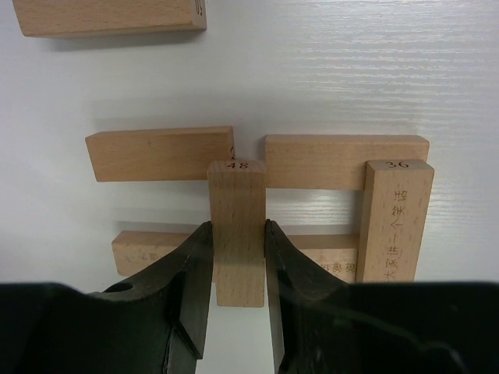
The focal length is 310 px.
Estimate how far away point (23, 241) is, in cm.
20.7
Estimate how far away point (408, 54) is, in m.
0.137
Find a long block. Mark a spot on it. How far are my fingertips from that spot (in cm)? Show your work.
Where the fingertips would meet: at (240, 229), depth: about 14.9 cm
Long block: at (172, 153), depth: about 15.4 cm
Ahead = object depth - fingertip depth = 15.4 - 14.9 = 0.5 cm
Right of the fingertips: about -3.4 cm
Down from the fingertips: about -3.7 cm
Total distance = sqrt(ahead^2 + right^2 + down^2) = sqrt(0.5^2 + (-3.4)^2 + (-3.7)^2) = 5.0 cm
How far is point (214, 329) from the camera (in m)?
0.218
